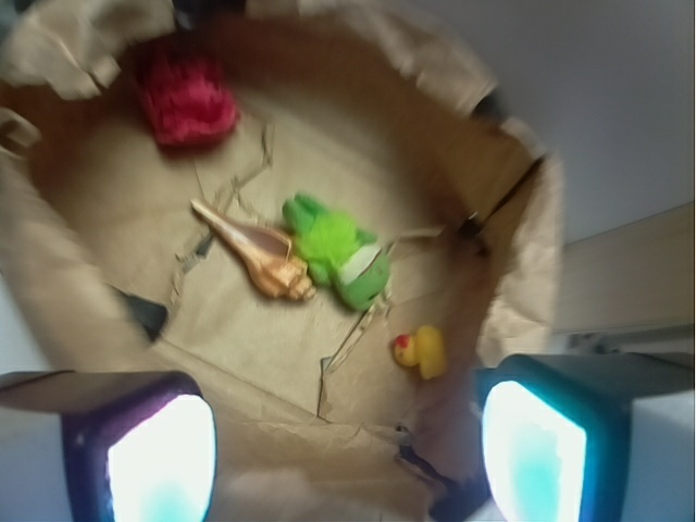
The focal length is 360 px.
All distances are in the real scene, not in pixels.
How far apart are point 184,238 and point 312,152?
106 mm

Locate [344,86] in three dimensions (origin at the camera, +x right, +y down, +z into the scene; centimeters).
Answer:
(0.9, -11.8, 23.2)

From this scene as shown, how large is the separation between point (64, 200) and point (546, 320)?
0.254 metres

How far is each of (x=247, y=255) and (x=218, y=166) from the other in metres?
0.065

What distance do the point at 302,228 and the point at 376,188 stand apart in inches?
3.16

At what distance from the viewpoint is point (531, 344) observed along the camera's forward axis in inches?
5.93

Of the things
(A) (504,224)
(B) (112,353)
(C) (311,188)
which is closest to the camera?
(B) (112,353)

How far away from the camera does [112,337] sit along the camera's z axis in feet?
0.283

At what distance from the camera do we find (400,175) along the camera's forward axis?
0.870ft

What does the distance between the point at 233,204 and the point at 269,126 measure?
6.3 cm

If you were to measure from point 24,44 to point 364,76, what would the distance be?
0.173m

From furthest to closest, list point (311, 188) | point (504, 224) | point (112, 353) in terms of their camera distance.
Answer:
point (311, 188) → point (504, 224) → point (112, 353)

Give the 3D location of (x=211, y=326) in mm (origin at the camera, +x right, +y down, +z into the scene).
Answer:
(-69, 35, 206)

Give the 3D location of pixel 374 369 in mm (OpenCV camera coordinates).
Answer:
(28, 66, 231)

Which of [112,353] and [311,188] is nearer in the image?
[112,353]

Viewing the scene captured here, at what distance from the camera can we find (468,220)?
24.8 cm

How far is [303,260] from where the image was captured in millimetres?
211

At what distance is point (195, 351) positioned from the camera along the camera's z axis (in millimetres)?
200

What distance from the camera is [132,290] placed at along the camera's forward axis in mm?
195

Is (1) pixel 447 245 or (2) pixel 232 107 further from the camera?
(1) pixel 447 245

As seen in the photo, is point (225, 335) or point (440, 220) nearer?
point (225, 335)

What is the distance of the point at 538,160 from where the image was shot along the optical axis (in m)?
0.178

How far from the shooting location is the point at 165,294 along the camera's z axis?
20.0cm
